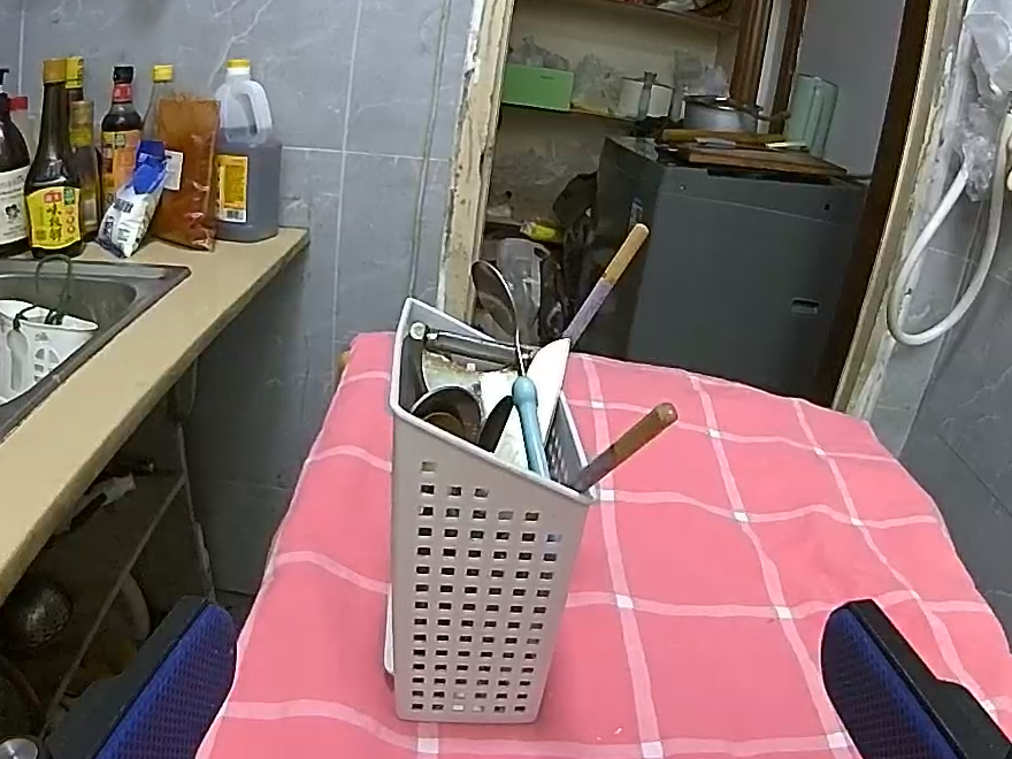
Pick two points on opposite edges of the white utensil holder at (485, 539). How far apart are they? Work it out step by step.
Real span: about 7.1 cm
Edges: (391, 511), (586, 513)
Span in pixels = sqrt((586 - 391)^2 + (513 - 511)^2) = 195 px
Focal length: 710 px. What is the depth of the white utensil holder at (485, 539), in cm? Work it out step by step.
Distance = focal length * real span / span in pixels = 710 * 7.1 / 195 = 25.9 cm
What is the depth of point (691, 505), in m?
0.490
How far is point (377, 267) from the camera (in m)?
1.020
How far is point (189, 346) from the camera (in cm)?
60.0
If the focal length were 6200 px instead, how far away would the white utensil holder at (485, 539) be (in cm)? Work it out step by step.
Distance = focal length * real span / span in pixels = 6200 * 7.1 / 195 = 225.7 cm
